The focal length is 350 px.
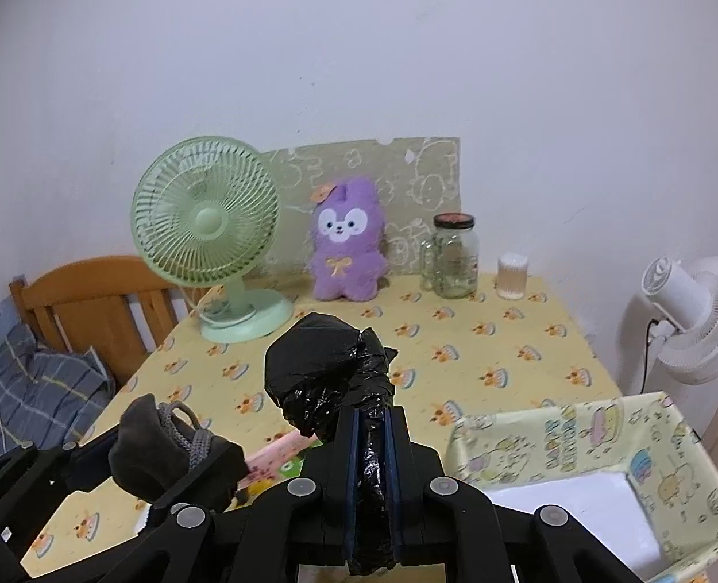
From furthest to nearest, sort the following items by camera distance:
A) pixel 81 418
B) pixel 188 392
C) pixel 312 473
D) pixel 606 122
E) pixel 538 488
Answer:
pixel 81 418 → pixel 606 122 → pixel 188 392 → pixel 538 488 → pixel 312 473

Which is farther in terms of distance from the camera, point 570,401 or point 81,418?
point 81,418

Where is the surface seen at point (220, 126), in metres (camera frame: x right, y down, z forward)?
(-0.284, -0.347, 0.636)

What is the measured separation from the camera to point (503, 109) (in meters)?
0.566

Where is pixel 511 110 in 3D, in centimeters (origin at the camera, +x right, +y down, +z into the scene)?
(28.2, -35.0, 56.4)

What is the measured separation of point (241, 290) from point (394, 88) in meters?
0.460

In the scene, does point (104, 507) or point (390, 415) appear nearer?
point (390, 415)

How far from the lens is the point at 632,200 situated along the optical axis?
583 millimetres

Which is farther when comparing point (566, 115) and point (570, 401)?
point (566, 115)

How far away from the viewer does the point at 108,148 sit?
66.2 cm

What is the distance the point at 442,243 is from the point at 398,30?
16.54 inches

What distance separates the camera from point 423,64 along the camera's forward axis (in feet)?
1.810

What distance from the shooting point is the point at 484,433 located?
8.81 inches

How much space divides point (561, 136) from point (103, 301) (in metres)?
1.188

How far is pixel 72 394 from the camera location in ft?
2.311

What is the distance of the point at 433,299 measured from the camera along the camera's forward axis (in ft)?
2.031

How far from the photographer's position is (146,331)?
2.812 ft

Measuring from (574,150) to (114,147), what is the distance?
40.31 inches

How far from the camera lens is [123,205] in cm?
72.2

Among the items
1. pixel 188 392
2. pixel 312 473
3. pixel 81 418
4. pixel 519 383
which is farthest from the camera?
pixel 81 418

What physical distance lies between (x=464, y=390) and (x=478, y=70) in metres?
0.561

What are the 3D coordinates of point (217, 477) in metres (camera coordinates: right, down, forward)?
(-0.051, 0.064, 0.106)

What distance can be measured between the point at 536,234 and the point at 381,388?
2.174ft
